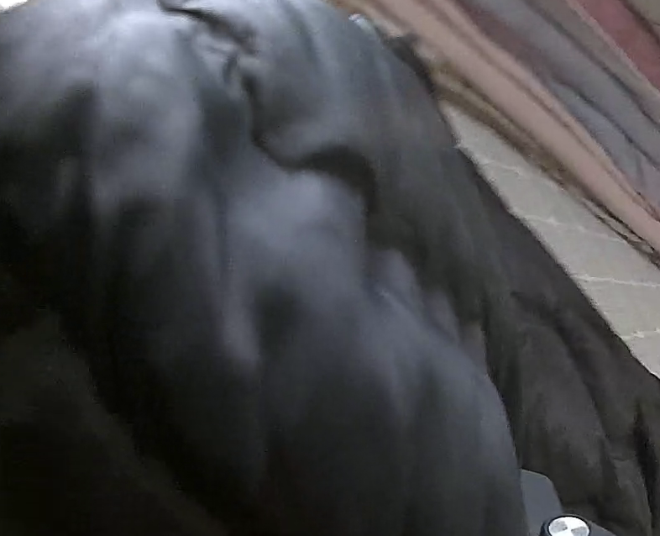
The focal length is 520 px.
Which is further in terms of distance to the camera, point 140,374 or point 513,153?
point 513,153

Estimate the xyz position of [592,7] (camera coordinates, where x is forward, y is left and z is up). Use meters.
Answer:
(0.436, -0.260, 0.279)

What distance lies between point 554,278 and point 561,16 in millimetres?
356

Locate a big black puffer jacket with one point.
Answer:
[215, 292]

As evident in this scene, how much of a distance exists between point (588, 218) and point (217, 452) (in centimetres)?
61.5

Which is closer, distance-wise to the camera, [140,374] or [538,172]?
[140,374]

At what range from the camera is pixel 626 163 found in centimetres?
55.3

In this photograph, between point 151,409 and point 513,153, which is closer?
point 151,409

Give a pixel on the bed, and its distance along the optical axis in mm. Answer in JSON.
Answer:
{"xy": [652, 301], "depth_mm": 544}

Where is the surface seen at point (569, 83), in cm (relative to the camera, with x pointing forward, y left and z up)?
(51.3, -26.4, 21.5)

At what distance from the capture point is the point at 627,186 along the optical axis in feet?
1.850

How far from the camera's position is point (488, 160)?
1.592 feet

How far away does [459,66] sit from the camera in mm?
466

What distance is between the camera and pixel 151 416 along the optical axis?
2.04 inches

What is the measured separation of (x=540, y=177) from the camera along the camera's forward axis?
1.782ft

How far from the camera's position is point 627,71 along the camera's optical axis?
48.1cm

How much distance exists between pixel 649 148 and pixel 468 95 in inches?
10.59

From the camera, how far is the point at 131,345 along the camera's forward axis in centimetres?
5.3

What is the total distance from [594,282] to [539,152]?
16.1 cm
